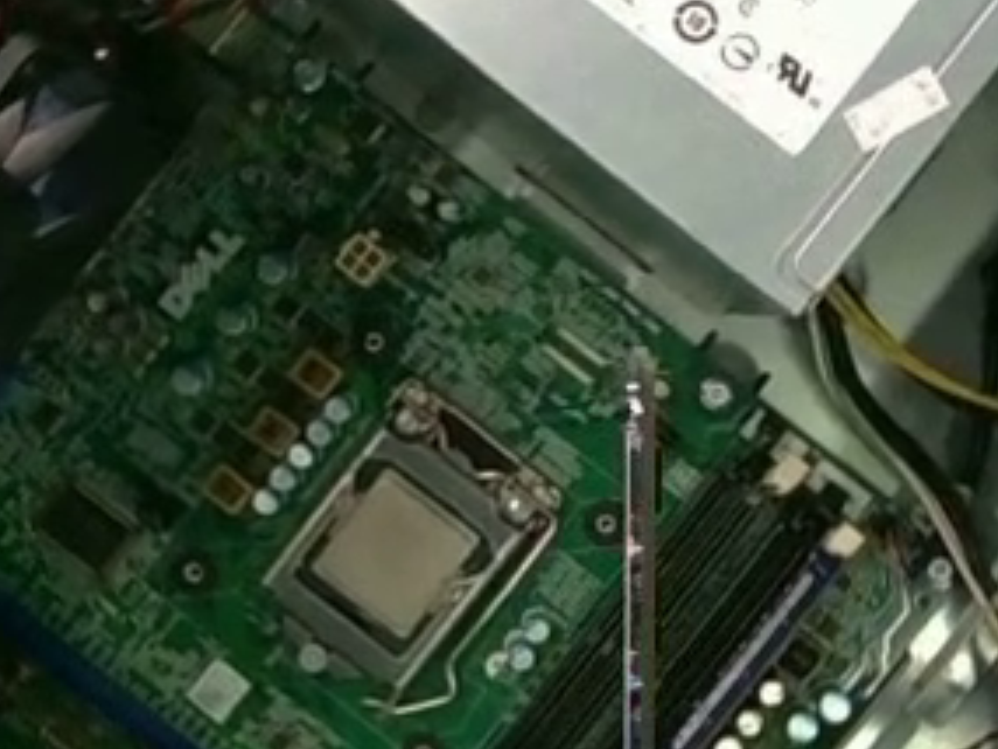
the processor socket grip opening: 4.8 cm.
